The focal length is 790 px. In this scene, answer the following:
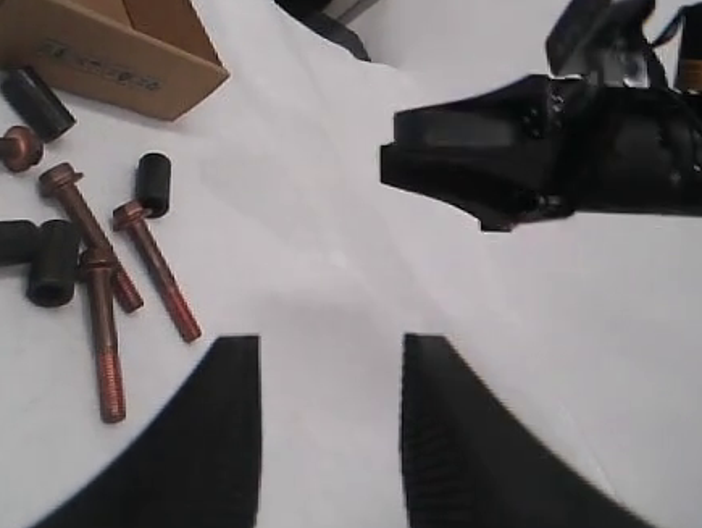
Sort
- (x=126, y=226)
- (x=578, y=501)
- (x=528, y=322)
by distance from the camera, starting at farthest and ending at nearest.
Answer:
(x=528, y=322) > (x=126, y=226) > (x=578, y=501)

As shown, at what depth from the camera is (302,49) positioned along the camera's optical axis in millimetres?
740

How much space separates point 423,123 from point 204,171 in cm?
19.2

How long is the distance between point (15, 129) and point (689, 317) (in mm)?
653

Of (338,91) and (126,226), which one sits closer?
(126,226)

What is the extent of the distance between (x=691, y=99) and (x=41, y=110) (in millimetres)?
290

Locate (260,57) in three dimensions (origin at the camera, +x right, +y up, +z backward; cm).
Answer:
(-7.4, 17.0, -64.2)

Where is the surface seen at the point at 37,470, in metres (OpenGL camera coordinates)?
(-0.110, -0.072, -0.286)

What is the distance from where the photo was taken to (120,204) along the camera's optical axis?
1.300ft

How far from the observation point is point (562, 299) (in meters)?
0.84

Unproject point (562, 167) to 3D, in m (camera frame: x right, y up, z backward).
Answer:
(0.089, 0.041, -0.337)

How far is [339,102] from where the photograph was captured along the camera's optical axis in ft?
2.48

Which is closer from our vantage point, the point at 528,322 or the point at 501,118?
the point at 501,118

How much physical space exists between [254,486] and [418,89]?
0.85m

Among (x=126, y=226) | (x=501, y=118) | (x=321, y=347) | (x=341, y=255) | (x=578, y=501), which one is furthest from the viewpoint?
(x=341, y=255)

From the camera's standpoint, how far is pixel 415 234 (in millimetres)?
739

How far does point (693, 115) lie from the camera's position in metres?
0.34

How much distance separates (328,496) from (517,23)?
0.62 metres

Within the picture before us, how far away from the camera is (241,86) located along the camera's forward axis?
587 mm

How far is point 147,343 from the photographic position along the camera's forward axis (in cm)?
36.5

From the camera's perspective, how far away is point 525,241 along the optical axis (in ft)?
2.83

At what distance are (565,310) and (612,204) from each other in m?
0.51

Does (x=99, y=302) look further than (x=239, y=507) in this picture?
Yes
